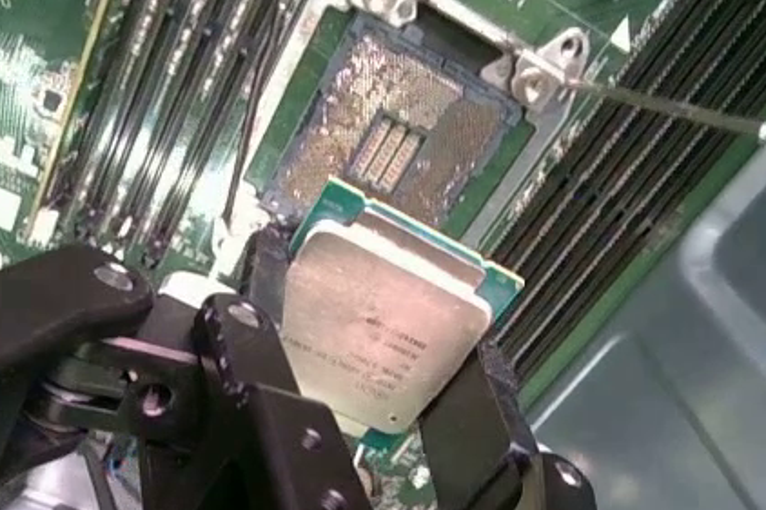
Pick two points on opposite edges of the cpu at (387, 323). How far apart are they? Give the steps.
Actual size ≈ 4.2 cm
Endpoints: (289, 267), (461, 366)
Apparent size = √((461 − 289)² + (366 − 267)²) = 198 px
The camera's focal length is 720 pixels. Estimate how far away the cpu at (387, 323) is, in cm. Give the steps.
Depth = focal length × actual size ÷ apparent size = 720 × 4.2 ÷ 198 = 15.3 cm
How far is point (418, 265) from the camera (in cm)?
14.5
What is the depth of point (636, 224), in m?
0.21
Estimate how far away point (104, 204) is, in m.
0.21
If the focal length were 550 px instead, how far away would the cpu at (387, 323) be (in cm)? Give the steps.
Depth = focal length × actual size ÷ apparent size = 550 × 4.2 ÷ 198 = 11.7 cm
